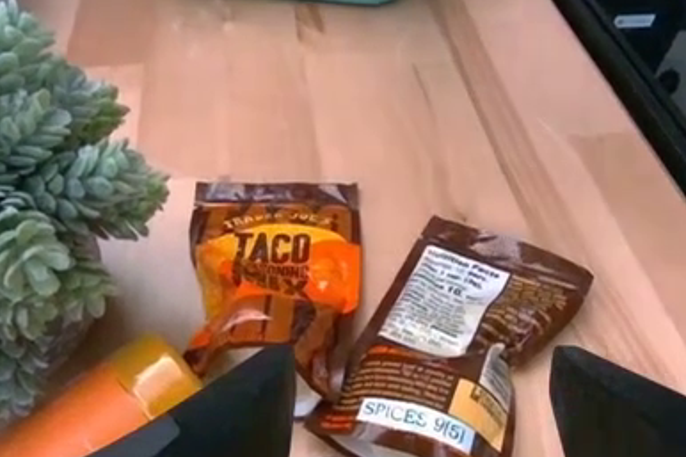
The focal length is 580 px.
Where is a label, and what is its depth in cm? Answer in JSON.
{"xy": [452, 287], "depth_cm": 25.2}
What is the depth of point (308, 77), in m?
0.345
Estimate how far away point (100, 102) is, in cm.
17.4
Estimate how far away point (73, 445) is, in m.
0.165
